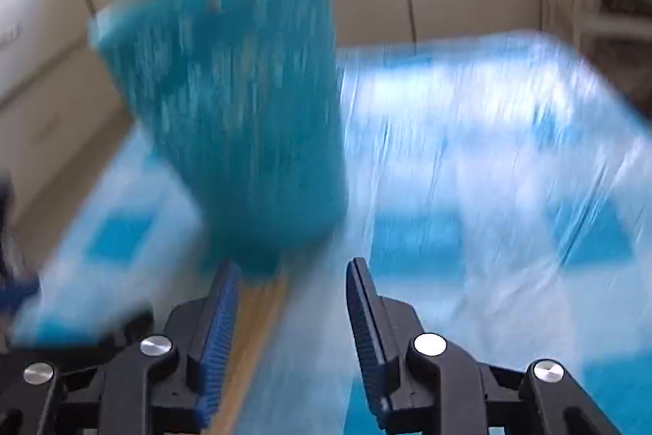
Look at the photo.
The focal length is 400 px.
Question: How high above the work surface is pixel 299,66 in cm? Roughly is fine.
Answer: About 12 cm

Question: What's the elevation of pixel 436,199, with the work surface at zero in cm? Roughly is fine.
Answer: About 0 cm

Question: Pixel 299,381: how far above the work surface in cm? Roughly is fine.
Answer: About 0 cm

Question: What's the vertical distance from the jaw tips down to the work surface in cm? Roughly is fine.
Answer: About 8 cm

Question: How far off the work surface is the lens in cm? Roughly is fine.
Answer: About 19 cm

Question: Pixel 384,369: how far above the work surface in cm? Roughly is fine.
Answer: About 11 cm

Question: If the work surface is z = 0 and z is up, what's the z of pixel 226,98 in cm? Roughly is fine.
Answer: About 11 cm

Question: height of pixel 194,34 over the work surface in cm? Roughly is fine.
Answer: About 15 cm

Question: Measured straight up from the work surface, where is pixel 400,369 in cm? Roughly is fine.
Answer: About 11 cm

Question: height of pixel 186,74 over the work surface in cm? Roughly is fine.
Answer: About 13 cm

